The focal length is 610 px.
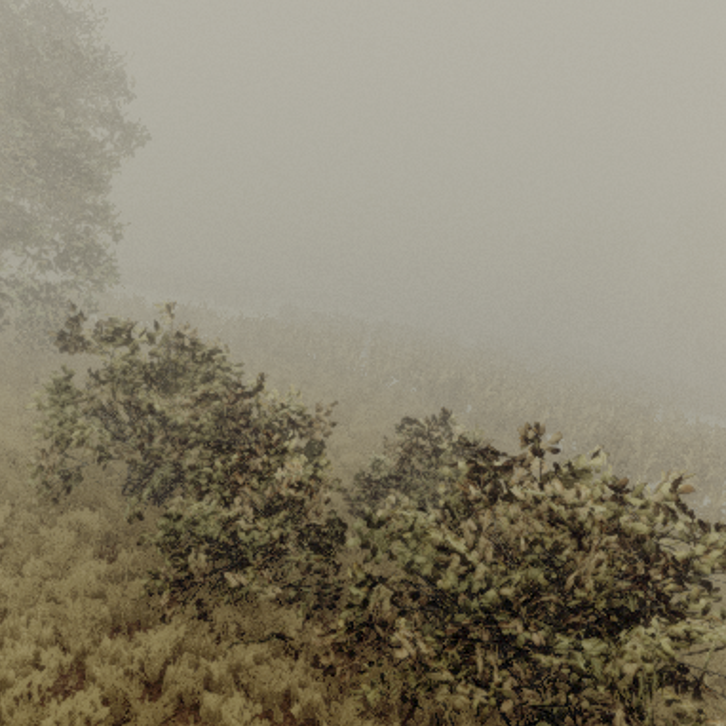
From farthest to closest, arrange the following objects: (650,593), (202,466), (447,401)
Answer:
(447,401)
(202,466)
(650,593)

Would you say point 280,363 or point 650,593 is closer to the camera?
point 650,593

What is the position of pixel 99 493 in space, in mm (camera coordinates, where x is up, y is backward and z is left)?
(-2173, -10034, 4372)

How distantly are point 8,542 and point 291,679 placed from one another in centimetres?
504

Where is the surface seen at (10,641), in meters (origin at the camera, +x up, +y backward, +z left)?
(-3.12, -6.73, 3.95)

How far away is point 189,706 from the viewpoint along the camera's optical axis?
6.57m

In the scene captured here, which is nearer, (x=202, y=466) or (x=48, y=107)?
(x=202, y=466)

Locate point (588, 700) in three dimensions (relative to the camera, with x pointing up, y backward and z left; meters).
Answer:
(-3.22, -5.75, -2.14)

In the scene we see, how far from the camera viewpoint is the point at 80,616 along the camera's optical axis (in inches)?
274

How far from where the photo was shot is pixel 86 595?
8.21 m

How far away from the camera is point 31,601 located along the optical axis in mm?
7335

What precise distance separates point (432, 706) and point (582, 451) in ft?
47.7

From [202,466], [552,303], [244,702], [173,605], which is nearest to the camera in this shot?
[244,702]

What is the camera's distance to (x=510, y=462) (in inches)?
258

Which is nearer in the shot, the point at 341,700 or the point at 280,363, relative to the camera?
the point at 341,700

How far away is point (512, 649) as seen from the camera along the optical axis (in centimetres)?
633

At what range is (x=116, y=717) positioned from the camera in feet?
20.2

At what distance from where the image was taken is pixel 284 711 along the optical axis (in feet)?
22.3

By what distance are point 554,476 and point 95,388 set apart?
6718mm

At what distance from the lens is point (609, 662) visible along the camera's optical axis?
17.4 feet

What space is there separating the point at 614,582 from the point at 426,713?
2692mm
